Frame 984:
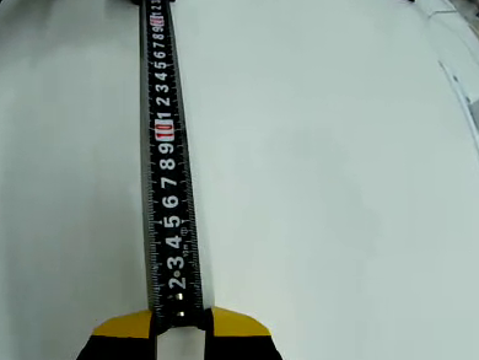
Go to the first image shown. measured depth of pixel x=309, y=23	0.200 metres
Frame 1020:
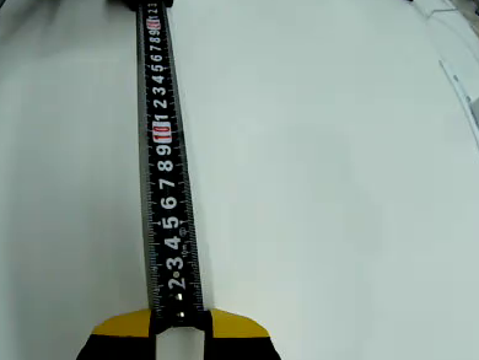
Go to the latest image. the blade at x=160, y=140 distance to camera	0.126 metres
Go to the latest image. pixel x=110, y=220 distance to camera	0.125 metres
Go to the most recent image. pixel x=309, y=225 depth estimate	0.147 metres
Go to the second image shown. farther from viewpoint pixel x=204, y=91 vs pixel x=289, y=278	pixel x=204, y=91
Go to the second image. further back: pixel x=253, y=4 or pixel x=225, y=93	pixel x=253, y=4
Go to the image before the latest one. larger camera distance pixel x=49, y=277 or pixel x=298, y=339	pixel x=298, y=339
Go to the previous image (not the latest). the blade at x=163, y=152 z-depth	0.126 metres
